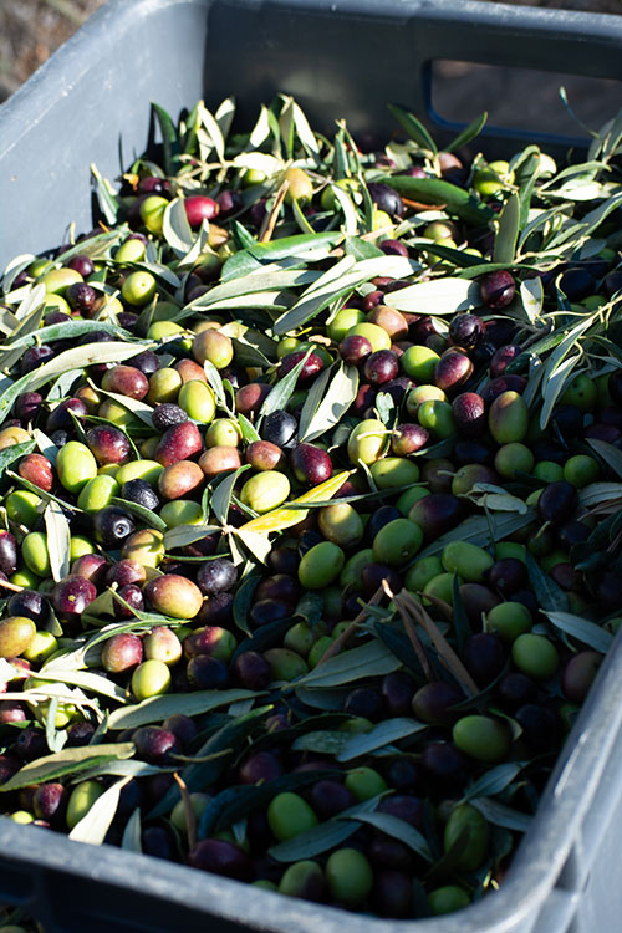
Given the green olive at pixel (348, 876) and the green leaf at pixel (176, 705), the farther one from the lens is the green leaf.
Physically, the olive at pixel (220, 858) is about two centimetres in length.
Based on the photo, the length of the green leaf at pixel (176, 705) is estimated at six centimetres.
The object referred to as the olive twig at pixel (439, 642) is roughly five centimetres long.
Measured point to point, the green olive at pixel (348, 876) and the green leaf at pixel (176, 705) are eleven centimetres apart.
